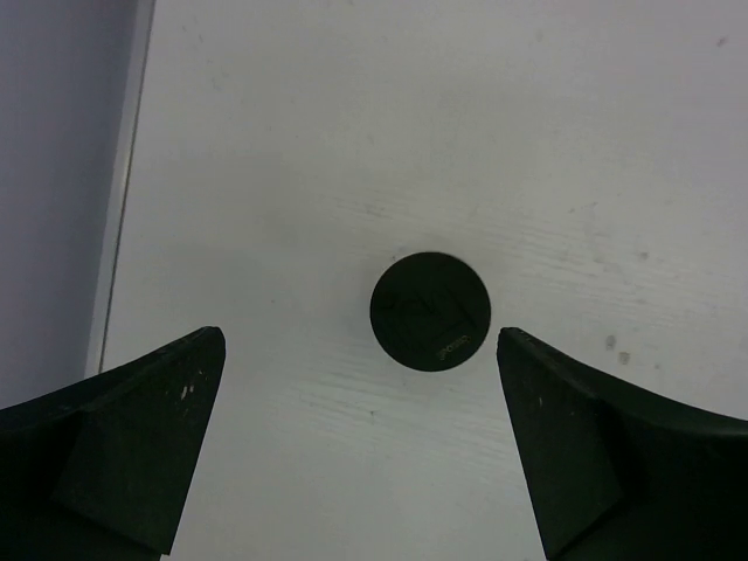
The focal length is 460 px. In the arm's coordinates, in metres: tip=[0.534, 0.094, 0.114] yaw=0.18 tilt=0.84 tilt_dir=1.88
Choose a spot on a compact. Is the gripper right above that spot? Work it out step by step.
Compact: at (430, 311)
Going straight down, the gripper lands at: (387, 312)
Error right in the image ≈ 0.021 m
Error up in the image ≈ 0.001 m
Image right, in the arm's axes = (cos(yaw), sin(yaw)) = (cos(0.18), sin(0.18)) = (0.984, 0.179)
Image up, in the arm's axes = (-sin(yaw), cos(yaw)) = (-0.179, 0.984)
Move = error right * image right + error up * image up = 0.021 * (0.984, 0.179) + 0.001 * (-0.179, 0.984) = (0.020, 0.005) m
Target = tip + move = (0.534, 0.094) + (0.020, 0.005) = (0.554, 0.099) m
Length of the move = sqrt(0.020^2 + 0.005^2) = 0.021 m
Lined up (within 0.02 m)? 0.021 >= 0.02, so no
